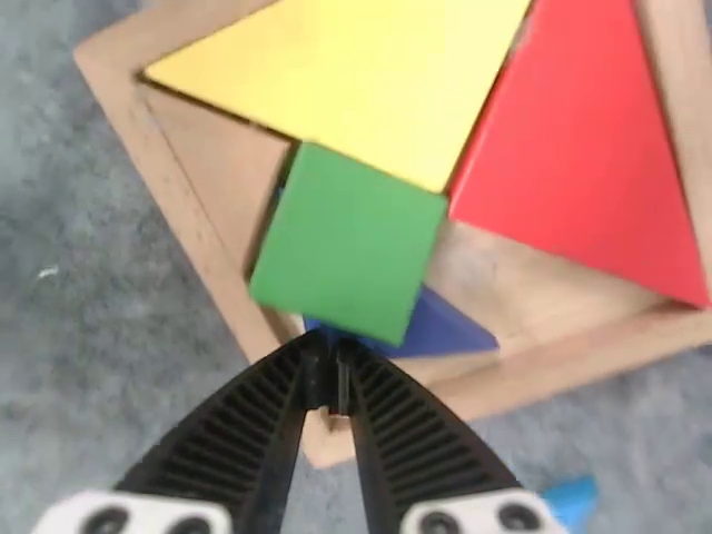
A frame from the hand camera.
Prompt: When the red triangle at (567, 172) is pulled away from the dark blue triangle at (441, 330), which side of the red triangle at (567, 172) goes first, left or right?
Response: right

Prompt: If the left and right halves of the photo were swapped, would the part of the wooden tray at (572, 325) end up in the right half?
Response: no

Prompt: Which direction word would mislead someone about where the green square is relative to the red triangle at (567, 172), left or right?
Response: right

